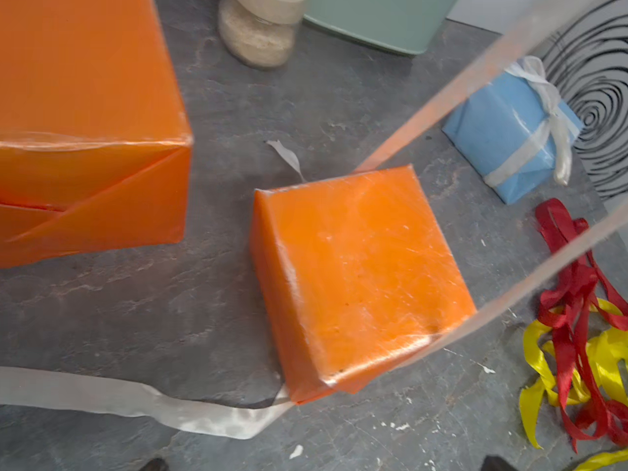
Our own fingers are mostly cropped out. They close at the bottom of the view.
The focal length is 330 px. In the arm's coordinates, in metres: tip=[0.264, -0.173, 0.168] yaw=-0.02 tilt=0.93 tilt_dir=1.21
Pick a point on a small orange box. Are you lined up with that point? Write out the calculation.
Small orange box: pixel (365, 291)
Spot straight below the gripper: (228, 446)
Offset right in the image ≈ 0.067 m
Offset up in the image ≈ 0.090 m
Image right, in the arm's axes = (cos(yaw), sin(yaw)) = (cos(-0.02), sin(-0.02)) = (1.000, -0.020)
Image up, in the arm's axes = (-sin(yaw), cos(yaw)) = (0.020, 1.000)
Move = offset right × image right + offset up × image up = 0.067 × (1.000, -0.020) + 0.090 × (0.020, 1.000) = (0.069, 0.089) m
Target = tip + move = (0.264, -0.173) + (0.069, 0.089) = (0.333, -0.084) m
Distance to move = √(0.069² + 0.089²) = 0.113 m
Lined up (within 0.02 m)? 0.113 ≥ 0.02, so no
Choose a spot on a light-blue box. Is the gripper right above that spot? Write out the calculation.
Light-blue box: pixel (500, 116)
Spot straight below the gripper: (228, 446)
Offset right in the image ≈ 0.272 m
Offset up in the image ≈ 0.335 m
Image right, in the arm's axes = (cos(yaw), sin(yaw)) = (cos(-0.02), sin(-0.02)) = (1.000, -0.020)
Image up, in the arm's axes = (-sin(yaw), cos(yaw)) = (0.020, 1.000)
Move = offset right × image right + offset up × image up = 0.272 × (1.000, -0.020) + 0.335 × (0.020, 1.000) = (0.279, 0.330) m
Target = tip + move = (0.264, -0.173) + (0.279, 0.330) = (0.543, 0.157) m
Distance to move = √(0.279² + 0.330²) = 0.432 m
Lined up (within 0.02 m)? 0.432 ≥ 0.02, so no
